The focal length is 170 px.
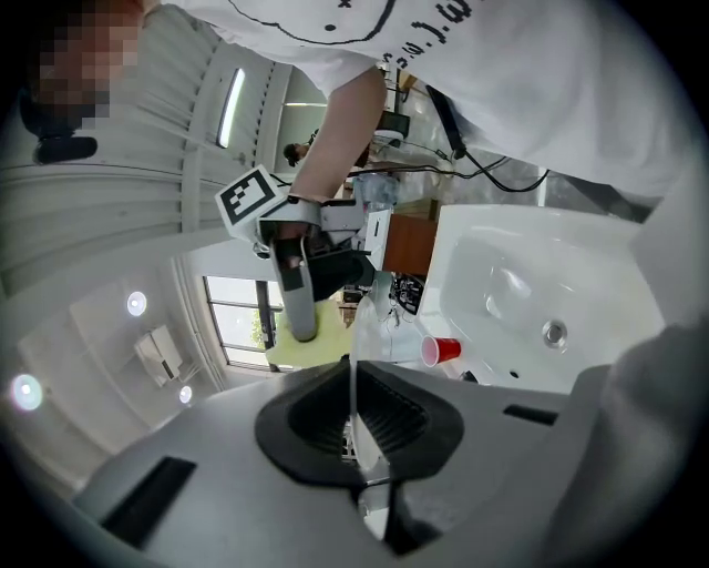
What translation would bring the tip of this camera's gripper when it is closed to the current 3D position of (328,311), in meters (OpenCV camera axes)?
(-0.033, -0.020, 0.069)

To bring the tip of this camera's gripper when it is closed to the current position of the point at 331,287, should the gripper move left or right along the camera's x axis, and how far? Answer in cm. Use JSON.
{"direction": "left", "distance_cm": 3.3}

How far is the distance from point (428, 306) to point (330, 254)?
42.7 centimetres

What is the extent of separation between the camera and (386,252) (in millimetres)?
1125

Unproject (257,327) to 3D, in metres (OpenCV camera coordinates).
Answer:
(-2.802, 1.401, 4.499)

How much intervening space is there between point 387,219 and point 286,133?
3614 millimetres

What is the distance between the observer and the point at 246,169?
256.2 centimetres

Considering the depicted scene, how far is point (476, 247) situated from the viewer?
349 mm

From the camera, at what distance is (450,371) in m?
0.360

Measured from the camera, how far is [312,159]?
18.0cm

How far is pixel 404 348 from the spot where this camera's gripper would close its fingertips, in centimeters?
179.6

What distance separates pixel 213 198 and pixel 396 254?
257.9cm

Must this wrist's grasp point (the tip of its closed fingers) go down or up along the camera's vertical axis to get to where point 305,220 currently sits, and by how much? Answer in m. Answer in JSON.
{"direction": "up", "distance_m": 0.109}

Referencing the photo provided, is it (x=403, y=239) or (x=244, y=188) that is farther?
(x=403, y=239)

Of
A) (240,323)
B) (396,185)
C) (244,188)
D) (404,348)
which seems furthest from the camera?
(240,323)

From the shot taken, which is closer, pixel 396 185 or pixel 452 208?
pixel 452 208

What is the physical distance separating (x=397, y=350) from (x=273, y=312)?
3.712m

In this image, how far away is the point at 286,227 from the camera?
6.20 inches

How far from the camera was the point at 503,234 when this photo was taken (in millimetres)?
273

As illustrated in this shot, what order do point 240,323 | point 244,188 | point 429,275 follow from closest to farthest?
1. point 244,188
2. point 429,275
3. point 240,323

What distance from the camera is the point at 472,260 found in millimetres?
365

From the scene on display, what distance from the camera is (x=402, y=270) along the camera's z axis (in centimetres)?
119.1

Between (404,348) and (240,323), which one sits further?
(240,323)

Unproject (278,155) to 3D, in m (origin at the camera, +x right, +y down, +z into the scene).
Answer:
(-1.570, -2.680, 2.932)

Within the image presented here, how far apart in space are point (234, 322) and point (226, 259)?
2.079 m

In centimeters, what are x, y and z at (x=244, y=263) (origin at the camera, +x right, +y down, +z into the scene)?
(-253.6, -40.7, 354.4)

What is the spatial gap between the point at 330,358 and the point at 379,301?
8.890 feet
